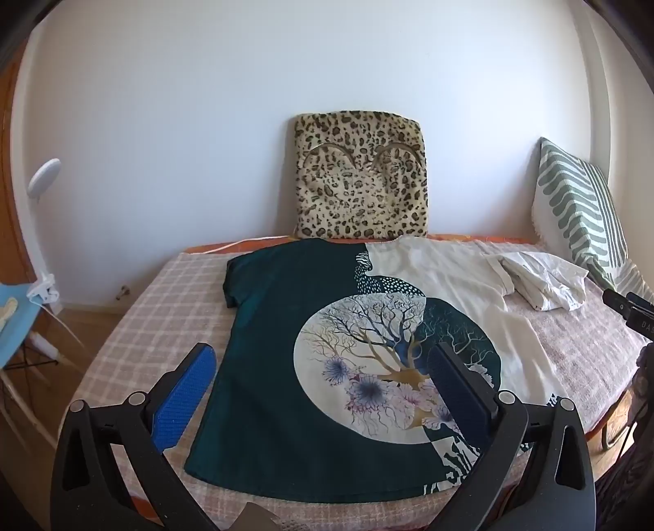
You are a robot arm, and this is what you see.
Operator: How much farther away does the point at column 230, row 192 sit than the point at column 408, row 408 in centimeters?
Robot: 46.3 cm
Operator: Depth of the leopard cushion located at column 362, row 175 from the viewer in centimeters?
Robot: 62.4 cm
Operator: Which one's nearer, the point at column 232, row 354 or the point at column 410, row 404?
Robot: the point at column 410, row 404
